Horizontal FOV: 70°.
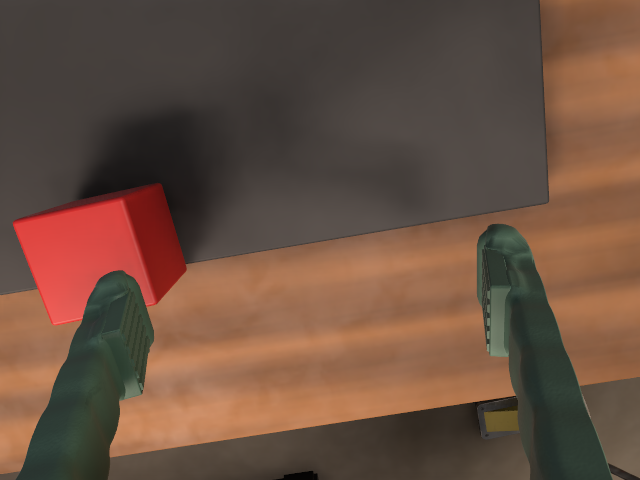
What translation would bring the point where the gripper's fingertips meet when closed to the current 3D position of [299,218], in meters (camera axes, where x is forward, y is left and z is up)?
(0.069, 0.007, 0.029)

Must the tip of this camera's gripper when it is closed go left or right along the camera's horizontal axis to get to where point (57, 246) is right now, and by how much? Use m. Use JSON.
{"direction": "left", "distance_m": 0.108}

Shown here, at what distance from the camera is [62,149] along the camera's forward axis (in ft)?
0.77

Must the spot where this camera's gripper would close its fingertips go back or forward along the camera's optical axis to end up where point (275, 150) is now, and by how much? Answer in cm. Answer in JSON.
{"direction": "forward", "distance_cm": 6.0}

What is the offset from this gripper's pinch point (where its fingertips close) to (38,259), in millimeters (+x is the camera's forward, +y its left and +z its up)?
(21, 117, 9)

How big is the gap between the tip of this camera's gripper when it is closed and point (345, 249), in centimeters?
9.9

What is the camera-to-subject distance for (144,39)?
22.2 centimetres

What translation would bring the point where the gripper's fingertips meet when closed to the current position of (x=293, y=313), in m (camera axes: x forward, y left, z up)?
(0.107, 0.012, -0.028)

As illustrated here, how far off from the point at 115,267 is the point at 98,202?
0.03 meters

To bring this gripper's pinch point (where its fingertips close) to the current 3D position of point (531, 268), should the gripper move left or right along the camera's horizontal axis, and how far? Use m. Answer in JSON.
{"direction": "right", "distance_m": 0.071}

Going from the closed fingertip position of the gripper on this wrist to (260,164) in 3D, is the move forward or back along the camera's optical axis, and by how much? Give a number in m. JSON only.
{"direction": "forward", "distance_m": 0.061}

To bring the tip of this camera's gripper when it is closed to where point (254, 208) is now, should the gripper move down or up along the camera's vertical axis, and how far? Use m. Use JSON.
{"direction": "up", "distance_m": 0.034}

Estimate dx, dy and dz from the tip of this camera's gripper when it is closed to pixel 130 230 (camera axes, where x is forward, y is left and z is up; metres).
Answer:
(0.019, 0.077, 0.021)

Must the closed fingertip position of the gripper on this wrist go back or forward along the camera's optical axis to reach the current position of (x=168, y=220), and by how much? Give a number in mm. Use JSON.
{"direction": "forward", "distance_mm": 61}

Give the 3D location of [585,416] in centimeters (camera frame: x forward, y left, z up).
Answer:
(8.8, -5.1, -3.4)

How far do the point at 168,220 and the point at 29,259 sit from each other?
6.4cm

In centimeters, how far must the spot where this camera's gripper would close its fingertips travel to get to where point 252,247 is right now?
8.0

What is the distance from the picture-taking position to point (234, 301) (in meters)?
0.28

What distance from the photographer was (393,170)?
23.8 cm

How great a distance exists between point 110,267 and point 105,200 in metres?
0.03
